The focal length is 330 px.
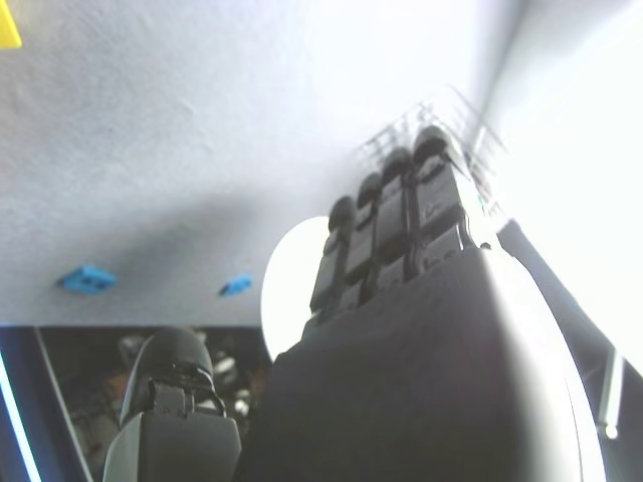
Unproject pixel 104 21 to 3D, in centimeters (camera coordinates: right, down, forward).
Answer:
(-11.6, -11.4, 15.7)

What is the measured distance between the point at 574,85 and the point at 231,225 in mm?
422

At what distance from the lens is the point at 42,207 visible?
22.4 cm

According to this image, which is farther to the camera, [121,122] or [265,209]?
[265,209]

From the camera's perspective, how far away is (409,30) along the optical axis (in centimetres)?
28.0

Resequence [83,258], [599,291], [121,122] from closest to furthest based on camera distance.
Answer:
1. [121,122]
2. [83,258]
3. [599,291]

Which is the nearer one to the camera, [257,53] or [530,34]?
[257,53]

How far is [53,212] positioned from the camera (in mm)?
233

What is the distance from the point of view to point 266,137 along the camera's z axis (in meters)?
0.292

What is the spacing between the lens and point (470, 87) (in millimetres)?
423

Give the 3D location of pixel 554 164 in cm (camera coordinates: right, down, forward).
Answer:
(29.5, -13.0, 46.3)

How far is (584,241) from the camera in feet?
1.654

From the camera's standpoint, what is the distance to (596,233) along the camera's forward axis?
1.561ft

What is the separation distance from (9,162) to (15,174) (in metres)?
0.010

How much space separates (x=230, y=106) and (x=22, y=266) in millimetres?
210

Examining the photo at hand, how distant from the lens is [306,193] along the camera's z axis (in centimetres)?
41.7

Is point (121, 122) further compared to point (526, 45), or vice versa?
point (526, 45)

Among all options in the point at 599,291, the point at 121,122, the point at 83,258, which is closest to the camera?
the point at 121,122

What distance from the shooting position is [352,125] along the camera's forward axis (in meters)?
0.347

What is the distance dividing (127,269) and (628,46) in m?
0.542

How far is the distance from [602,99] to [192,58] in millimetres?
408

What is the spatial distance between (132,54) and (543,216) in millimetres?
577

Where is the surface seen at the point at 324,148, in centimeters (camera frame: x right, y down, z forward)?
(-2.2, -11.6, 35.4)
